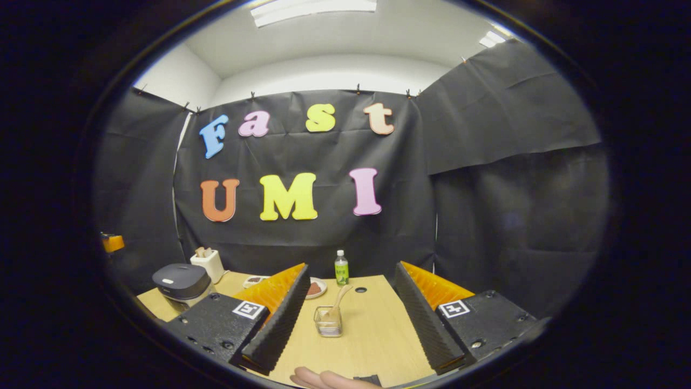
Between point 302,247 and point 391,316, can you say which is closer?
point 391,316

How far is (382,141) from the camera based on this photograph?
1.071 metres

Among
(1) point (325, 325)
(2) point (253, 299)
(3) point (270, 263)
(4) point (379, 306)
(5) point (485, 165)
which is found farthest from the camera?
(3) point (270, 263)

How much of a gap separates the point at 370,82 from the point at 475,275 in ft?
5.589

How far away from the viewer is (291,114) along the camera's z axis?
1020mm

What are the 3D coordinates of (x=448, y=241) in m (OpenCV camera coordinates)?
(0.607, 0.296, 0.912)

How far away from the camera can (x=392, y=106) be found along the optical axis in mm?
1097

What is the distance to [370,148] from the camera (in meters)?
1.069

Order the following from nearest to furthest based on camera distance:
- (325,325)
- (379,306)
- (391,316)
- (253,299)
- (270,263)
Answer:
(253,299)
(325,325)
(391,316)
(379,306)
(270,263)

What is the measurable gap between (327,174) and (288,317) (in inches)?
39.51

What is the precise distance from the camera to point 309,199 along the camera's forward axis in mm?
1021

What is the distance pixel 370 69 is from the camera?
1.167 metres

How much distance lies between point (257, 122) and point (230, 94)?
67.7 centimetres

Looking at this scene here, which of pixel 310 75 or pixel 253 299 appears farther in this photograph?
pixel 310 75

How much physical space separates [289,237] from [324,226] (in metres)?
0.225

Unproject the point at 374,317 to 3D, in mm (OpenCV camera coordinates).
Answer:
(89, 479, 478)

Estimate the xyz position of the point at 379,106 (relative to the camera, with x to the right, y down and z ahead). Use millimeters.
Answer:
(216, -754, 1087)

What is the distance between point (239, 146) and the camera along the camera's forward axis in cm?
96.0

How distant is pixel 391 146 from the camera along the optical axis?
3.453ft

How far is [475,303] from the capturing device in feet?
0.191

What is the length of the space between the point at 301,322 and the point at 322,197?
0.771 meters

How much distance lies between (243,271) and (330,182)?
2.908 feet

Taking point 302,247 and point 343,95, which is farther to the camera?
point 343,95
